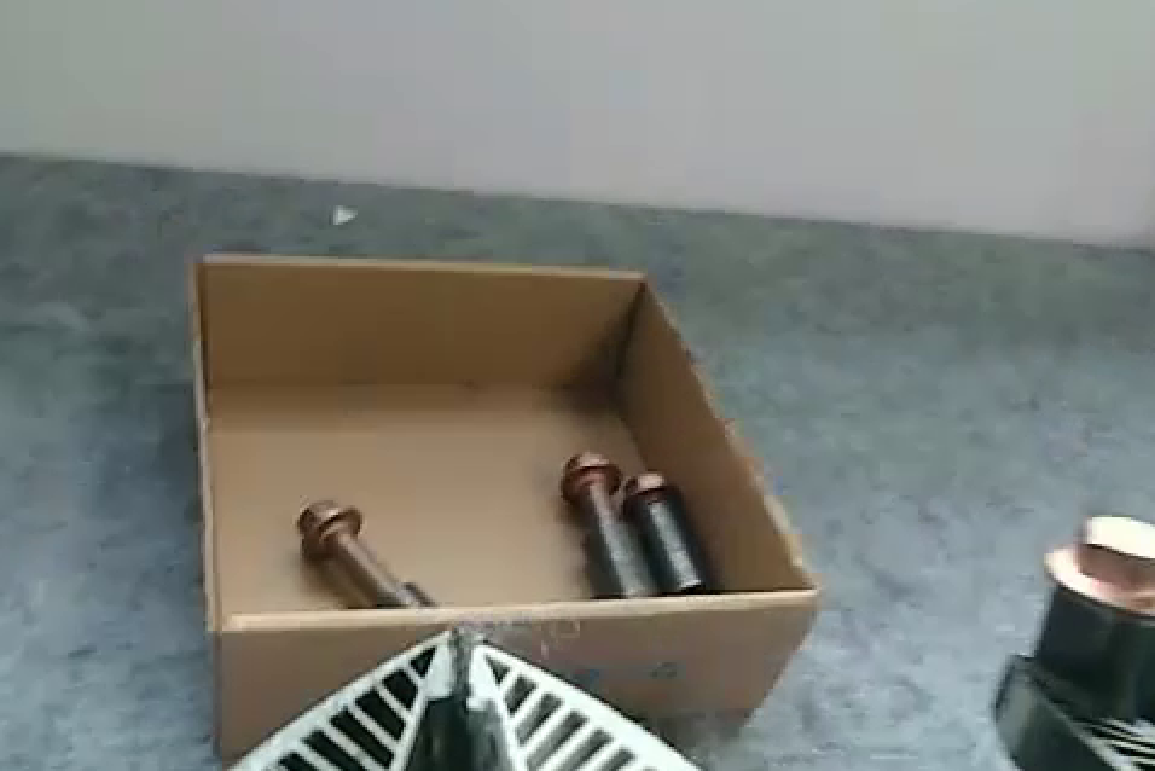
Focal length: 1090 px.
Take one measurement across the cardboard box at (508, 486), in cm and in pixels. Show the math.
Actual size ≈ 16.9 cm
Edge pixels: (202, 509), (754, 469)
Size in pixels = √((754 − 202)² + (509 − 469)²) = 553 px
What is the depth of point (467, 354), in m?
0.389
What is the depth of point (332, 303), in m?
0.361
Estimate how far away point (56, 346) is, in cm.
38.3
